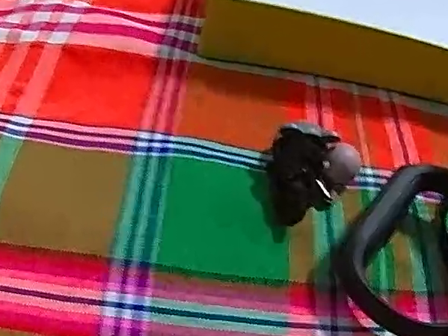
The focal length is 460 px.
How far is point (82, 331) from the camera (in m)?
0.122
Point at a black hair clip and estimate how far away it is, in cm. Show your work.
Pixel: (306, 170)
Edge pixels: (272, 210), (333, 132)
Size in the image = √((333 − 272)² + (210 − 132)²) = 99 px
Physical size ≈ 3.6 cm
Distance = focal length × physical size / size in the image = 460 × 3.6 / 99 = 16.7 cm
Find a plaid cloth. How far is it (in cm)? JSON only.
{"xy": [70, 241], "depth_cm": 13.5}
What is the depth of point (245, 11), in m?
0.170
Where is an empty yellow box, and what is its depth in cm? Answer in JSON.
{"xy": [399, 54], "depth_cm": 18.8}
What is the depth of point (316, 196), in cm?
16.2
